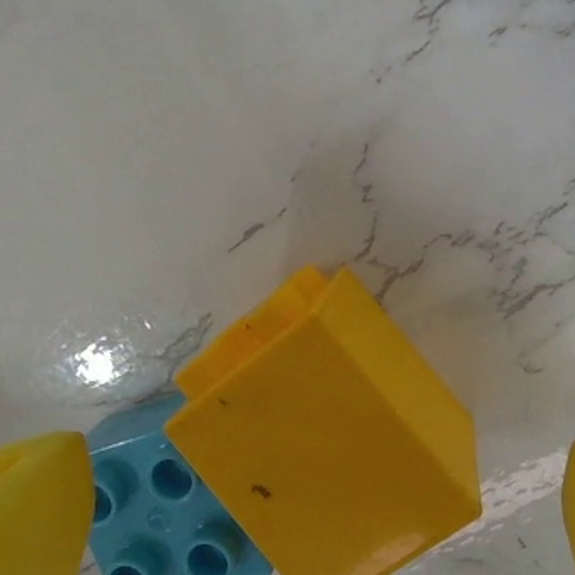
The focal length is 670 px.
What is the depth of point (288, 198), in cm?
12.6
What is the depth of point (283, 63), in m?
0.12
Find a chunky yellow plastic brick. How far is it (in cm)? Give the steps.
Position in the image: (308, 480)
Opposite edges: (235, 324), (422, 552)
Size in pixels = sqrt((422 - 235)^2 + (552 - 324)^2) = 295 px
Real size: about 4.5 cm
Depth = focal length * real size / size in pixels = 670 * 4.5 / 295 = 10.2 cm
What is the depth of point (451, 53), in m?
0.12
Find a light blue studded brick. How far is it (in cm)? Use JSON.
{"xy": [147, 523], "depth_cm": 11.5}
